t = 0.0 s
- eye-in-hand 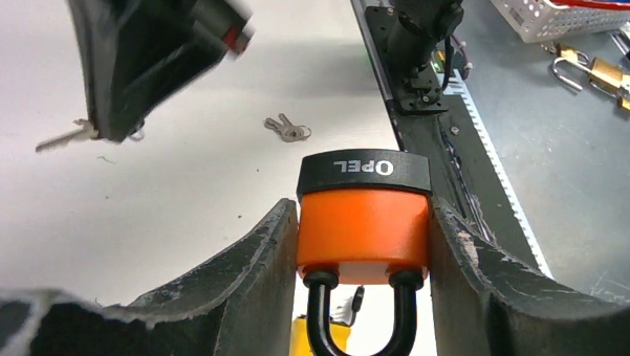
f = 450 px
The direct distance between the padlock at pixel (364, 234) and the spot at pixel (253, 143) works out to 14.6 inches.
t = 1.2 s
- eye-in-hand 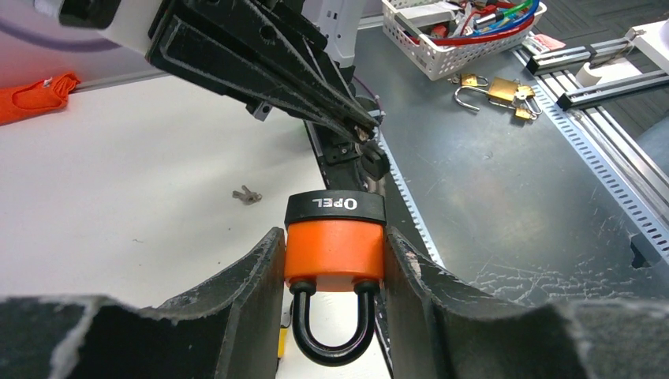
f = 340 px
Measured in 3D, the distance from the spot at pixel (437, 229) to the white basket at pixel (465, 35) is 16.9 inches.
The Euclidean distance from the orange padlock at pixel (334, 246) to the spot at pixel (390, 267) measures 1.0 inches.
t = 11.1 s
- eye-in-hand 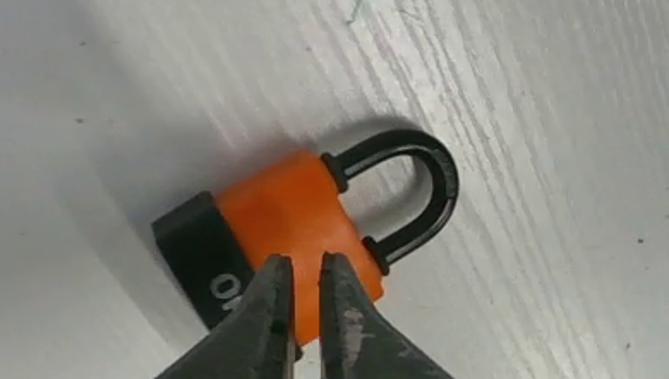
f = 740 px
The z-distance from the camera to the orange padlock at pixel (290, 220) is 6.6 inches.
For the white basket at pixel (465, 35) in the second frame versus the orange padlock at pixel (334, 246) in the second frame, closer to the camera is the orange padlock.
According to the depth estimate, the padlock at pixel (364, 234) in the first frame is 5.4 inches from the camera.
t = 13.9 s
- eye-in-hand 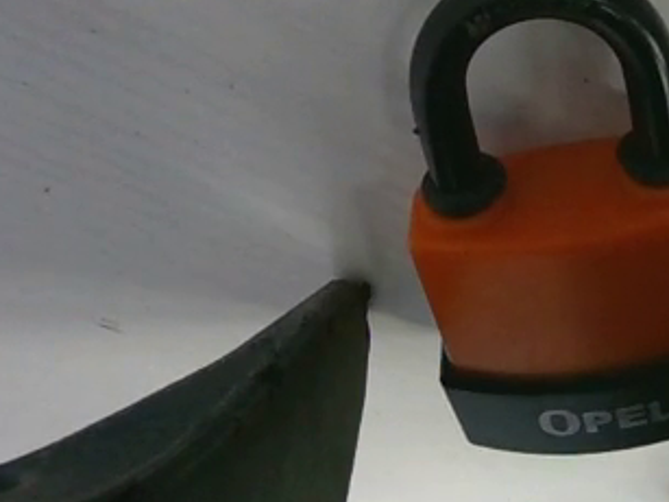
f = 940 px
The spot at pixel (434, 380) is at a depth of 6.6 inches.
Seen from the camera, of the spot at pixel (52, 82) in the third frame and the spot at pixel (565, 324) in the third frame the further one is the spot at pixel (565, 324) in the third frame.
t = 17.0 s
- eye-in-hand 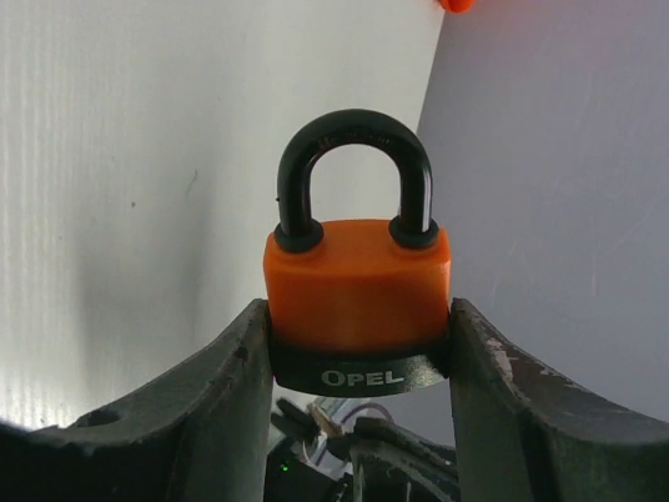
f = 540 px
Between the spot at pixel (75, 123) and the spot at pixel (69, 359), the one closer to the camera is the spot at pixel (75, 123).
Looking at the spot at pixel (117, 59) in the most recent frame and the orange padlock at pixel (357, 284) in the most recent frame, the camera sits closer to the orange padlock at pixel (357, 284) in the most recent frame.
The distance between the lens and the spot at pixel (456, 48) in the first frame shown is 25.5 inches.
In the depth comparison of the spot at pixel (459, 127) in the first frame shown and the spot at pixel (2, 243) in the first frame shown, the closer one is the spot at pixel (2, 243) in the first frame shown.
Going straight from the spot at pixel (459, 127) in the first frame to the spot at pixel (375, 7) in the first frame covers 8.9 inches.
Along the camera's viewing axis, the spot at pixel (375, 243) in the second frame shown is 5.7 inches out.
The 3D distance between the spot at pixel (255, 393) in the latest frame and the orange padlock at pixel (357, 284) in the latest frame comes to 1.2 inches.
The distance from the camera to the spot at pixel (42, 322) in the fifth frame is 9.7 inches.
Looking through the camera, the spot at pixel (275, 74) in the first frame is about 21.8 inches away.
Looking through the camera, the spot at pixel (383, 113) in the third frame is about 7.3 inches away.
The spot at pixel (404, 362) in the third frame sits 3.6 inches from the camera.
